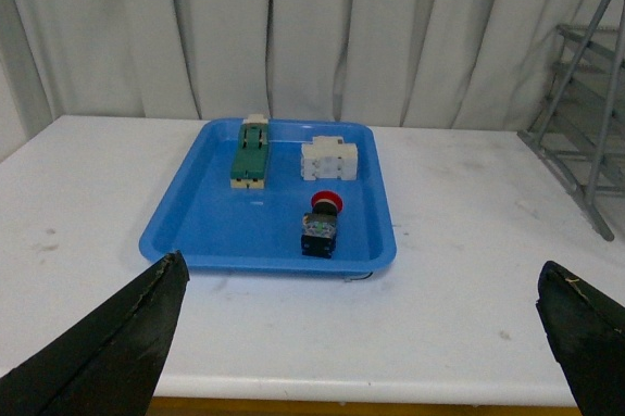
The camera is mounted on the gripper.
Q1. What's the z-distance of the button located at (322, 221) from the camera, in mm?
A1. 478 mm

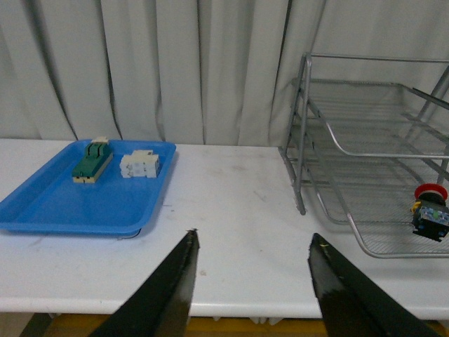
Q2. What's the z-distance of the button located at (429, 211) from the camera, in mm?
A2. 353 mm

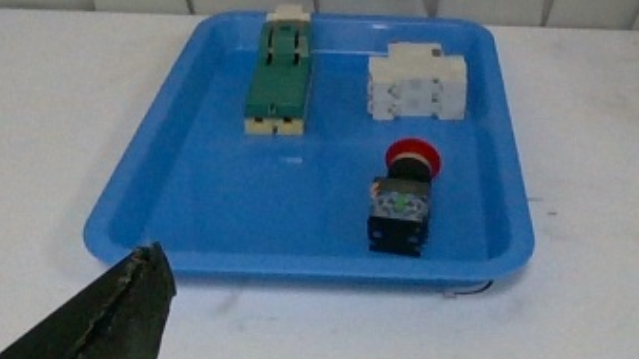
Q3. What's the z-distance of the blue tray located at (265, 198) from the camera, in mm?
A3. 518 mm

